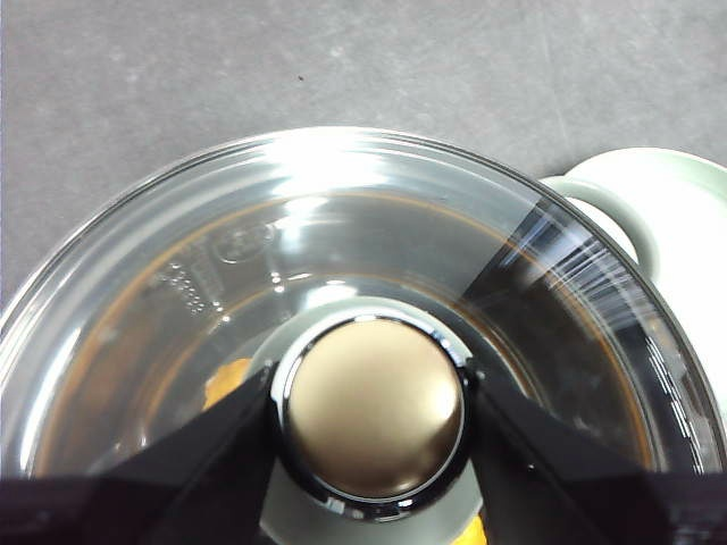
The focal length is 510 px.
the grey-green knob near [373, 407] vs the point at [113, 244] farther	the point at [113, 244]
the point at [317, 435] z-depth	4 inches
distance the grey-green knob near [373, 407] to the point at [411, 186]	4 inches
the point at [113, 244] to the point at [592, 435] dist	7 inches
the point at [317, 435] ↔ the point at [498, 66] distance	16 inches
